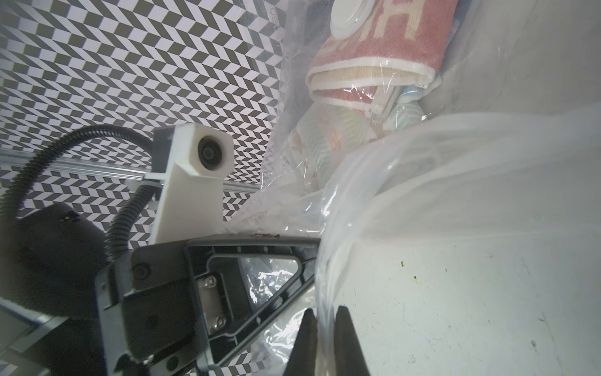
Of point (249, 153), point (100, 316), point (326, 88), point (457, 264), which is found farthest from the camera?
point (249, 153)

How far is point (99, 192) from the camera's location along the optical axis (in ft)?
2.136

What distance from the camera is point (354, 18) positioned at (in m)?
0.183

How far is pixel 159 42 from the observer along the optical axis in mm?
382

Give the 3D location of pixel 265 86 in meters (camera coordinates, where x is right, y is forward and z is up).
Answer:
(-0.085, 0.489, 0.223)

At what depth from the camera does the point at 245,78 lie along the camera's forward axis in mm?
467

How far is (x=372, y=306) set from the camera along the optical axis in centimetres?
23.9

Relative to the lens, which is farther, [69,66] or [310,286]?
[69,66]

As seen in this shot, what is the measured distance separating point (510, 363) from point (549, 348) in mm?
25

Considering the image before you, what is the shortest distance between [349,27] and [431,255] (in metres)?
0.201

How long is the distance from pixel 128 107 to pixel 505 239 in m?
0.684

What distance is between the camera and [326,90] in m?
0.235

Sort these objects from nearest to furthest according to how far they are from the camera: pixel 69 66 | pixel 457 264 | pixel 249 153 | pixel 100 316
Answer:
pixel 100 316 < pixel 457 264 < pixel 69 66 < pixel 249 153

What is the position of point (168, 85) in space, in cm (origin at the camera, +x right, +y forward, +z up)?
(-29.2, 46.1, 21.4)

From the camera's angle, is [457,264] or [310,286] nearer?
[310,286]

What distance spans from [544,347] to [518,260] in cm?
4.5

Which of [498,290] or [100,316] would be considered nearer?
[100,316]

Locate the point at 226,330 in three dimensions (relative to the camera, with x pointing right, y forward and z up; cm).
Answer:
(-4.0, 11.2, -6.9)

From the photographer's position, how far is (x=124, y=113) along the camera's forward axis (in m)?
0.510

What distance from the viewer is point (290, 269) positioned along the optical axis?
11.2 centimetres

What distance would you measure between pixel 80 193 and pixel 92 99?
32.1 cm

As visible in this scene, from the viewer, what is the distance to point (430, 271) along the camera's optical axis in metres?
0.183

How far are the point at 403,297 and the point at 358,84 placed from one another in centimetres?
19.6
